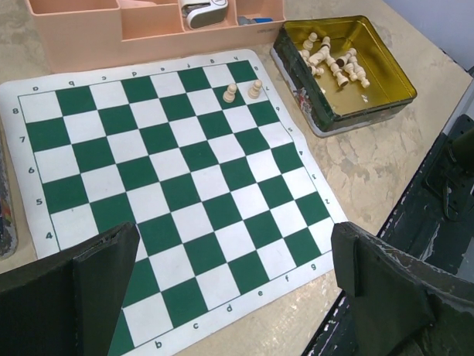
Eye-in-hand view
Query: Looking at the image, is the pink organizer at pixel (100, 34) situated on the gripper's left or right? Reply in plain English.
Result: Easy: left.
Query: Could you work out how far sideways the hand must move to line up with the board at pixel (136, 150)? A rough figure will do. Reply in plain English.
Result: 0.13m to the left to line up with the board.
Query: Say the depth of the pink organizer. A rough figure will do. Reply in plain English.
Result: Roughly 0.37m from the viewpoint.
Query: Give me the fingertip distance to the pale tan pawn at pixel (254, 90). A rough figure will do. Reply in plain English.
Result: I'd put it at 0.34m.
